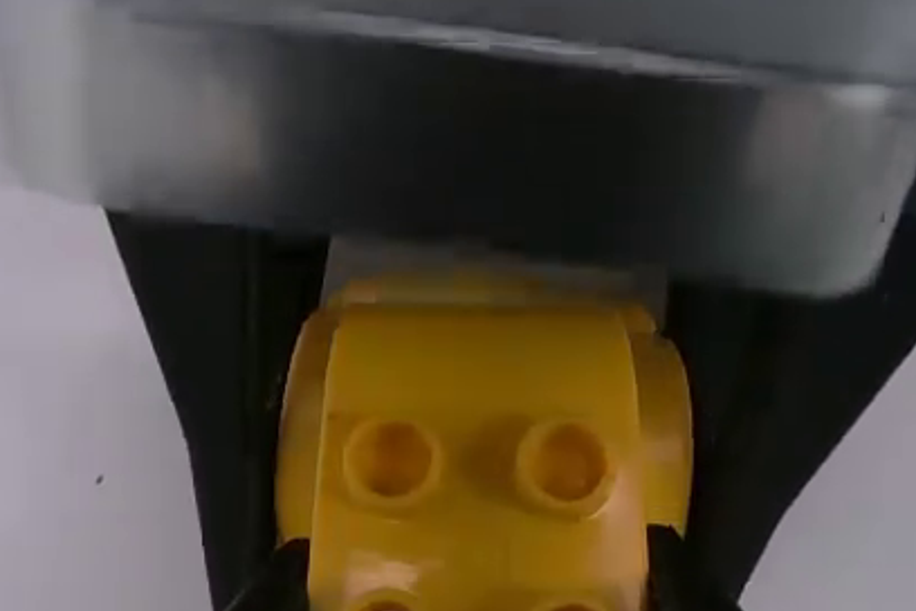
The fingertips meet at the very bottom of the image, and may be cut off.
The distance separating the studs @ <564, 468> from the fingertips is 2.0 cm.
